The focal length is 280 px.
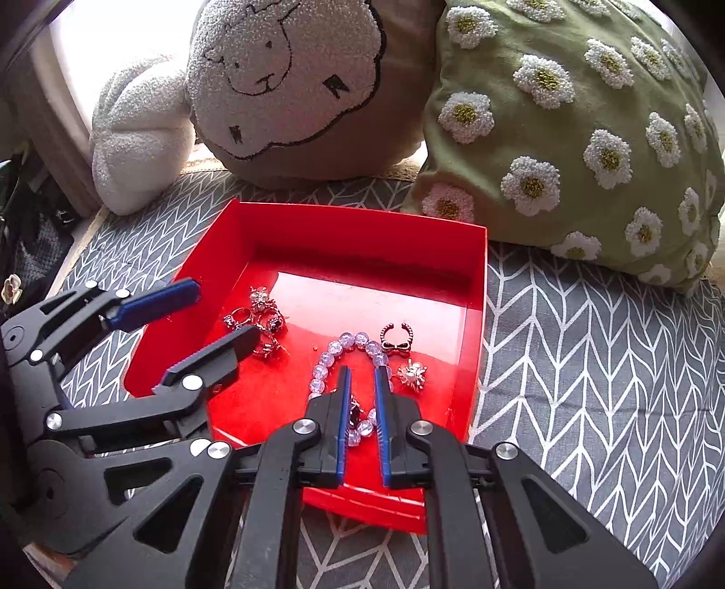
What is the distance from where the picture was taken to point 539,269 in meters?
0.20

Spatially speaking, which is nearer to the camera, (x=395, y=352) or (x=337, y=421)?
(x=337, y=421)

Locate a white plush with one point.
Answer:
[135, 136]

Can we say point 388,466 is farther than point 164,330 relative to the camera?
No

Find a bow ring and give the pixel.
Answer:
(398, 339)

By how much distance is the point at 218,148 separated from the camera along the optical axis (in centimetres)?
27.2

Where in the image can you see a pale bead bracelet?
(344, 344)

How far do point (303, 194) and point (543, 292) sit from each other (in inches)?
10.23

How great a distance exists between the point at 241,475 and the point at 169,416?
38 millimetres

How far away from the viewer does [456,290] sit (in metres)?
0.20

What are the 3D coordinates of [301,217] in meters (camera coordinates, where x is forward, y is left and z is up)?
(0.209, 0.046, 0.066)

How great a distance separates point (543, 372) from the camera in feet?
0.53

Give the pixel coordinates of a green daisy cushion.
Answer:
(580,127)

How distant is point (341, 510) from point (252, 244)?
22.9 cm

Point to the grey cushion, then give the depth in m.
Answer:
(589,362), 0.158 m

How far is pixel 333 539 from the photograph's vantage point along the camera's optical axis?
12.4 cm

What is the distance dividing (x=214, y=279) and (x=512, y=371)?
239mm

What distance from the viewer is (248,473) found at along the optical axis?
6.1 centimetres

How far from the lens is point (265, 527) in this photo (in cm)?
3.9

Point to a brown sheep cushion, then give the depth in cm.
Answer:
(295, 76), 18.5 cm

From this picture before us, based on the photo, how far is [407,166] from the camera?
0.968 ft

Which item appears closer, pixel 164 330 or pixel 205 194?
pixel 164 330

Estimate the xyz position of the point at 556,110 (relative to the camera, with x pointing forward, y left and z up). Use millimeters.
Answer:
(124, -138, 135)
